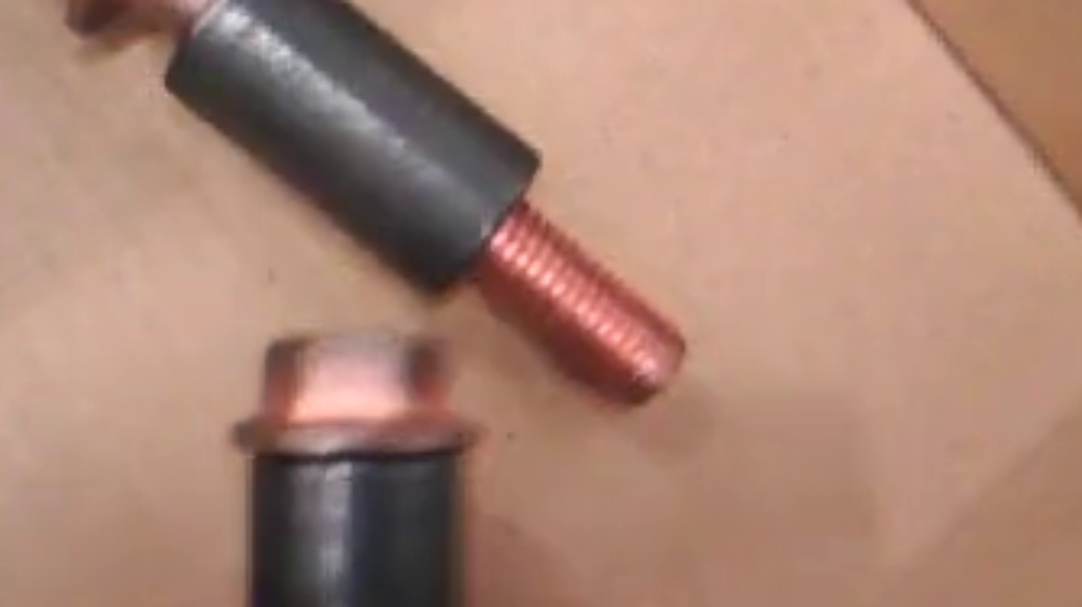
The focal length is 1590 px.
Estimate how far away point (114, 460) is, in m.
0.144
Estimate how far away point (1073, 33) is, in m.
0.155
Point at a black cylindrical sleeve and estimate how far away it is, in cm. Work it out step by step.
Position in the image: (282, 66)
Endpoints: (209, 8), (491, 229)
Apparent size = sqrt((491 - 209)**2 + (229 - 8)**2) = 358 px
True size ~ 3.1 cm
Depth = focal length * true size / apparent size = 1590 * 3.1 / 358 = 13.8 cm
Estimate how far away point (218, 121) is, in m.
0.142
